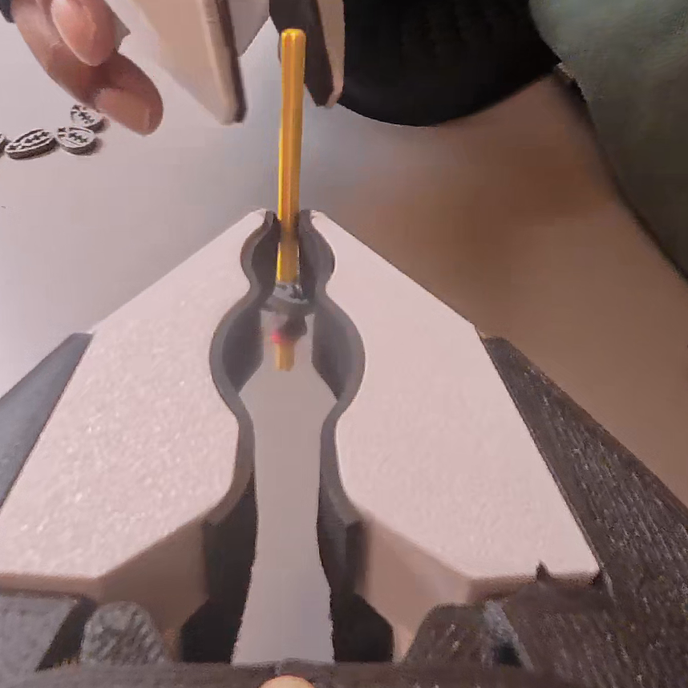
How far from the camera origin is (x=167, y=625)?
7.4 centimetres

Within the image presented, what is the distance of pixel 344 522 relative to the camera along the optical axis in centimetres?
7.4

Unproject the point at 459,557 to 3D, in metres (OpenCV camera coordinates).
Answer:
(0.011, 0.021, 0.070)

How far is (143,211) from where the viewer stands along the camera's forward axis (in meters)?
0.27

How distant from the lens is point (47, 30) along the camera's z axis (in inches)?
6.31

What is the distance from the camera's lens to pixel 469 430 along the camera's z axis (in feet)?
0.27

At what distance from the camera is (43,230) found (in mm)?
258

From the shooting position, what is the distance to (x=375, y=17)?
0.33 m

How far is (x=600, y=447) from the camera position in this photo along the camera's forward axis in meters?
0.08

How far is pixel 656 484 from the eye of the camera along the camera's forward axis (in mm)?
79

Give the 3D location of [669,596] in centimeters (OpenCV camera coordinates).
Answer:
(3.1, 2.4, 6.9)
